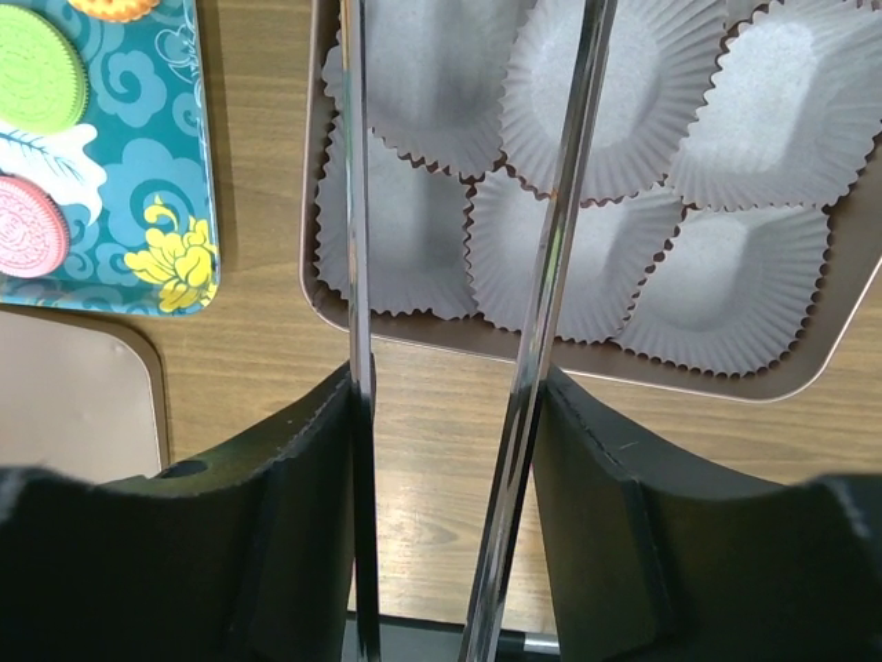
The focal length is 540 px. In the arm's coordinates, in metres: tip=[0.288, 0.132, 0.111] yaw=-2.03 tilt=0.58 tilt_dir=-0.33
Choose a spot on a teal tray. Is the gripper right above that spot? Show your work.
Teal tray: pixel (127, 175)
Where the gripper would land: (456, 332)
Gap right in the picture ~ -0.141 m
Gap up in the picture ~ 0.057 m
Picture right, in the arm's axes = (cos(yaw), sin(yaw)) = (cos(-2.03), sin(-2.03)) = (-0.443, -0.896)
Picture up, in the arm's axes = (-sin(yaw), cos(yaw)) = (0.896, -0.443)
Move = gap right * picture right + gap up * picture up = -0.141 * (-0.443, -0.896) + 0.057 * (0.896, -0.443) = (0.114, 0.101) m
Goal = tip + move = (0.288, 0.132) + (0.114, 0.101) = (0.402, 0.233) m
Length of the move = sqrt(0.114**2 + 0.101**2) = 0.152 m
Lined up (within 0.02 m)? 0.152 >= 0.02, so no
